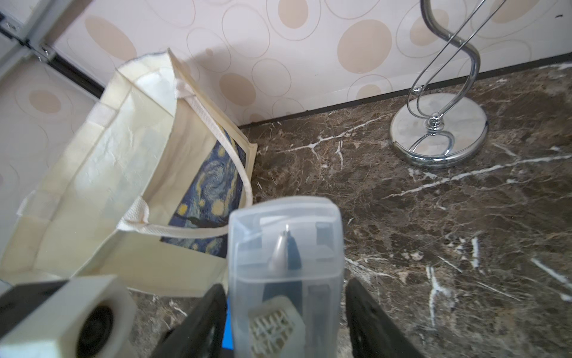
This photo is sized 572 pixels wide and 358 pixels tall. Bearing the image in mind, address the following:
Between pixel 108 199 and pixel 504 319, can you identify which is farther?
pixel 108 199

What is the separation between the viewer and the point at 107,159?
37.1 cm

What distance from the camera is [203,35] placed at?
0.45 meters

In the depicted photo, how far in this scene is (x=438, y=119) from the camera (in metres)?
0.34

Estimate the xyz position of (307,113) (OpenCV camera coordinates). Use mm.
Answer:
(62, -163, 547)

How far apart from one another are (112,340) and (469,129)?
473mm

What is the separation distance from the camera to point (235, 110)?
24.93 inches

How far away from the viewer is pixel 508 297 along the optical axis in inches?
9.72

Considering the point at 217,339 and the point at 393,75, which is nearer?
the point at 217,339

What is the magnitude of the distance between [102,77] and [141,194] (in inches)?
24.42

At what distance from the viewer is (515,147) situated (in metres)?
0.31

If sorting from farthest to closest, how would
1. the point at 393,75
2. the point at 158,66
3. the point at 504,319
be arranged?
the point at 393,75 > the point at 158,66 > the point at 504,319

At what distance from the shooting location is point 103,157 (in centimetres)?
36.7

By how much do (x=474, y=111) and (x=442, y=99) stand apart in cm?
5.3

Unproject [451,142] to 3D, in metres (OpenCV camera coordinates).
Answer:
(0.277, -0.054, 0.332)

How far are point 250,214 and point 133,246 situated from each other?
25.6 centimetres

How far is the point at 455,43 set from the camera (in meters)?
0.24
